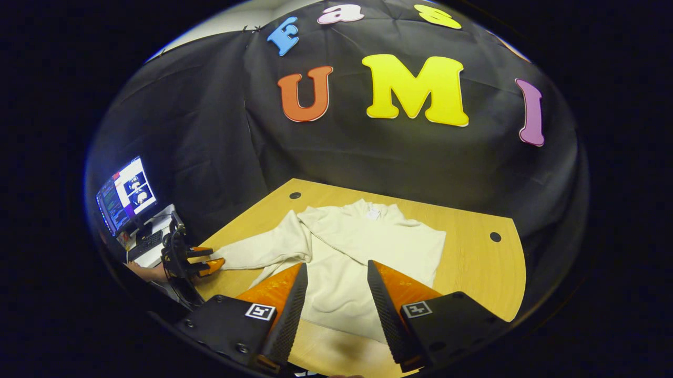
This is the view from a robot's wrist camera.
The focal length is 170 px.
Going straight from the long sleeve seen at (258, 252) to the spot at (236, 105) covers 0.916 m.
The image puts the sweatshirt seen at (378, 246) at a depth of 0.429 m.
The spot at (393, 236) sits 0.462 m from the camera.
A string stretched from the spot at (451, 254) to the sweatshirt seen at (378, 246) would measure 0.223 m.
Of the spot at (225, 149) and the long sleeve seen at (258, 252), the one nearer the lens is the long sleeve seen at (258, 252).
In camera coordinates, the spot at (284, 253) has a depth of 0.429 m.
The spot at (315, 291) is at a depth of 0.320 m.
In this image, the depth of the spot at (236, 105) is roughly 0.737 m.
